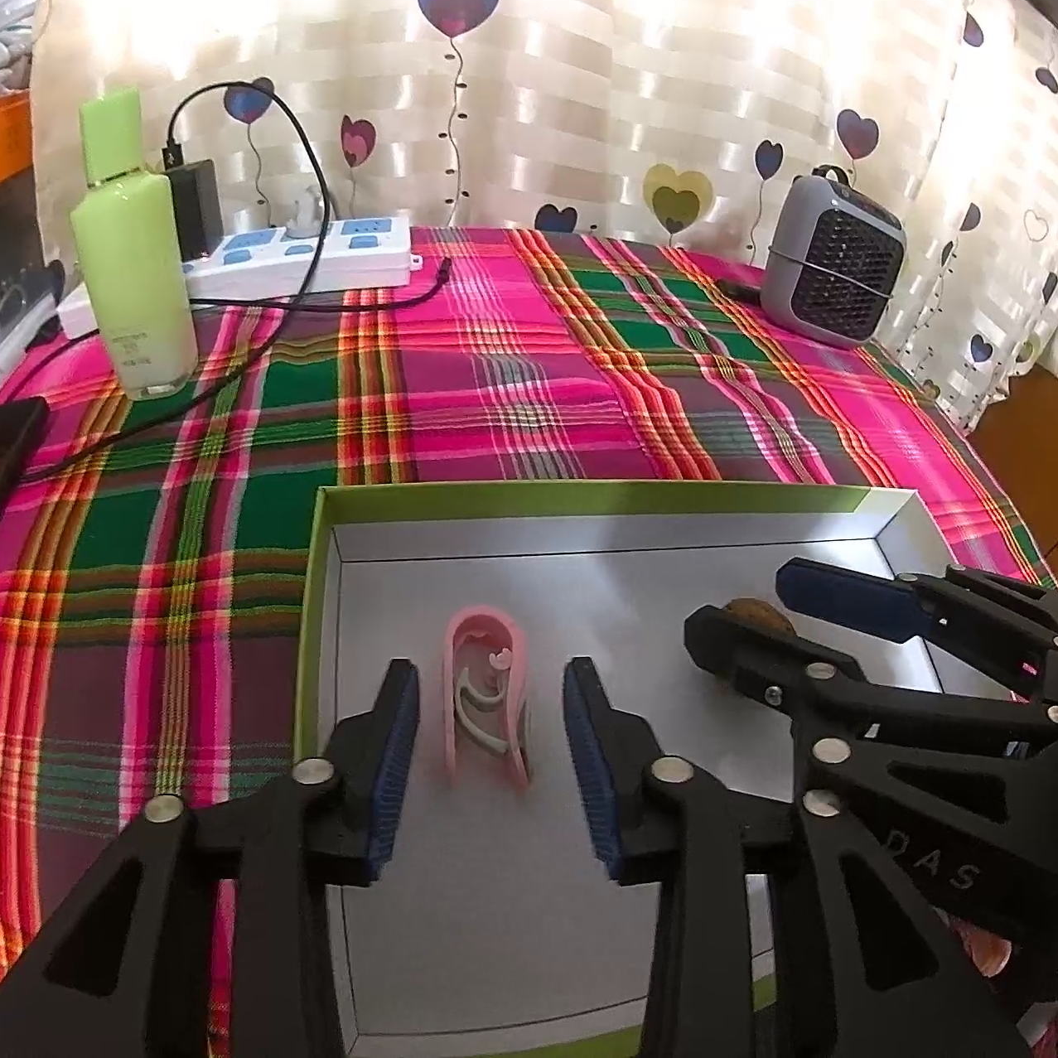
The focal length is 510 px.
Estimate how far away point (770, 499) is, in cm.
16.2
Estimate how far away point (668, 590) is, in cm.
16.6
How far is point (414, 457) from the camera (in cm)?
19.4
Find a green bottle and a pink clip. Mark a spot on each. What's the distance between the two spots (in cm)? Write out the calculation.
Green bottle: pixel (123, 225), depth ≈ 13.8 cm
Pink clip: pixel (482, 640), depth ≈ 13.5 cm
Gap in the image plane ≈ 21.6 cm
Depth gap = 13.8 - 13.5 = 0.3 cm
Straight-line distance = sqrt(gap in the image plane^2 + depth gap^2) = sqrt(21.6^2 + 0.3^2) = 21.6 cm
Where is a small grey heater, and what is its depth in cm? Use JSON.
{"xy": [837, 252], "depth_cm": 26.1}
